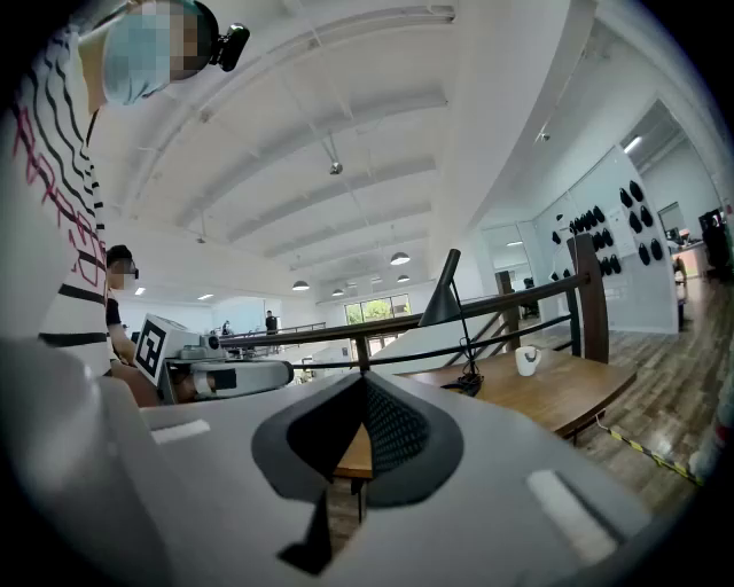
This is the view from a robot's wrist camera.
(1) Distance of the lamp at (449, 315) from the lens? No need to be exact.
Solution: approx. 0.6m
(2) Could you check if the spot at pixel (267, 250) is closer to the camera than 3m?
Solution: no
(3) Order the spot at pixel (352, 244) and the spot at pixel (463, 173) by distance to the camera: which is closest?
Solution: the spot at pixel (463, 173)
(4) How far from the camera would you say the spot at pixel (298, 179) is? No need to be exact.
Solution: approx. 3.1m
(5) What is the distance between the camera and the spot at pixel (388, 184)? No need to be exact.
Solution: approx. 3.6m
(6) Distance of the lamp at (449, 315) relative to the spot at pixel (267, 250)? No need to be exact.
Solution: approx. 6.0m
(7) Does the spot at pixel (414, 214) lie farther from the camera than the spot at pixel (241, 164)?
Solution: yes
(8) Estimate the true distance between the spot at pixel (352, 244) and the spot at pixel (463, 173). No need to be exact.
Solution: approx. 4.2m
